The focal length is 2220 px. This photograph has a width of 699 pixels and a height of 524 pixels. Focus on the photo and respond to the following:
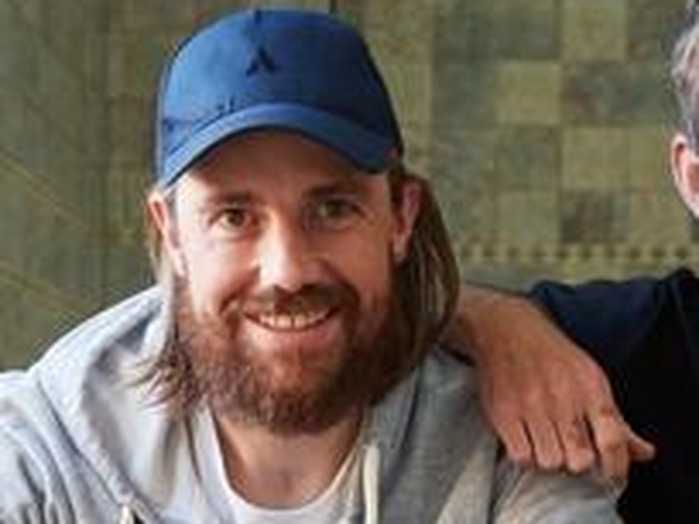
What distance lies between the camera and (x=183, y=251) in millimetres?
1856

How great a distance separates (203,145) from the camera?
1.78m

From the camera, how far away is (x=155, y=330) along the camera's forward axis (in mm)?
1916

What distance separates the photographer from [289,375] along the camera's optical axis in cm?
180

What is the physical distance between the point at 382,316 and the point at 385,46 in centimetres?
302

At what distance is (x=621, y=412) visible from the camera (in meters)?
1.94

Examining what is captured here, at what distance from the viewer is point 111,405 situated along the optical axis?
188 cm

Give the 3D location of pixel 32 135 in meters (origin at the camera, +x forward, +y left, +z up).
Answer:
(3.84, 0.54, 0.21)

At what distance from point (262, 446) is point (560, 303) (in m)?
0.34

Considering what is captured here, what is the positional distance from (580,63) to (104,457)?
309cm

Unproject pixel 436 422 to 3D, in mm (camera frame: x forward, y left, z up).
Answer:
(1883, -74, -137)

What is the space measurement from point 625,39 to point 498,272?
0.57 metres

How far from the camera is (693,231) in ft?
15.7

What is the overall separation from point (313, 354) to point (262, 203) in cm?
13

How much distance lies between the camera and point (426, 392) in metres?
1.91

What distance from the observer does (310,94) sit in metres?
1.79

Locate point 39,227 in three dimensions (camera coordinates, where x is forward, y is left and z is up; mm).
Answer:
(3916, 538, 58)

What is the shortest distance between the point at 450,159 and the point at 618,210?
0.38 meters
